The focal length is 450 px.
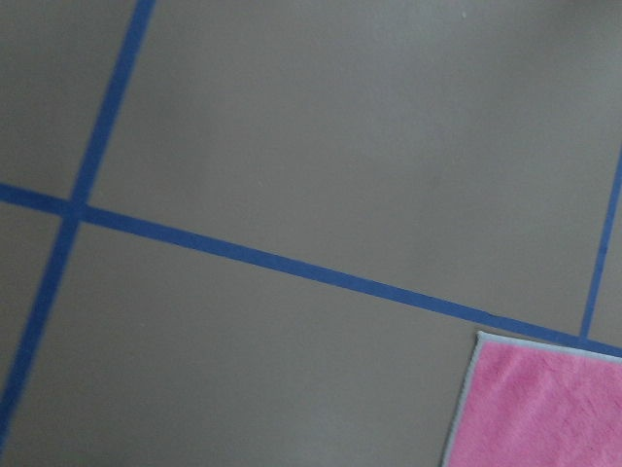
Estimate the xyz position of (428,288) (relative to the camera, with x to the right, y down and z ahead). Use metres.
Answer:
(0.089, 0.040, 0.342)

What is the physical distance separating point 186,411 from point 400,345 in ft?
0.516

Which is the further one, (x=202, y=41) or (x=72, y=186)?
(x=202, y=41)

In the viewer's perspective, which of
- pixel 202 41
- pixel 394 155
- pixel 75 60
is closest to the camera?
pixel 75 60

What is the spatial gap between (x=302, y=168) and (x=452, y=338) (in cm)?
17.4

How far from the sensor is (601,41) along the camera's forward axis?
383mm

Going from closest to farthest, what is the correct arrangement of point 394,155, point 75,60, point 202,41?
point 75,60
point 202,41
point 394,155

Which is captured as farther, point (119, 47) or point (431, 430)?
point (431, 430)

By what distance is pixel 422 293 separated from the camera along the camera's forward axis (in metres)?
0.340

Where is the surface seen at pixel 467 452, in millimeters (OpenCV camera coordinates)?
(123, 171, 354)

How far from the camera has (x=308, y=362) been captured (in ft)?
1.035

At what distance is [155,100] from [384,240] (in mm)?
182

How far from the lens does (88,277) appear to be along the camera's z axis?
0.273m

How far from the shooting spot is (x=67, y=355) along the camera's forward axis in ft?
0.888

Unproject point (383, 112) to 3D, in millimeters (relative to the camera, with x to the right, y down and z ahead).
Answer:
(53, -89, 328)

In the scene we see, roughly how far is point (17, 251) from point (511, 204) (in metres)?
0.348

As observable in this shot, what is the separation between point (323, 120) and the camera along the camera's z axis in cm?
31.5

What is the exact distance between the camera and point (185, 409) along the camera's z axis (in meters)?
0.292

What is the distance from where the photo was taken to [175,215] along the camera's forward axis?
0.287 meters

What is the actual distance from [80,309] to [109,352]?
0.032 meters

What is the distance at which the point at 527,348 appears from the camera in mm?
368
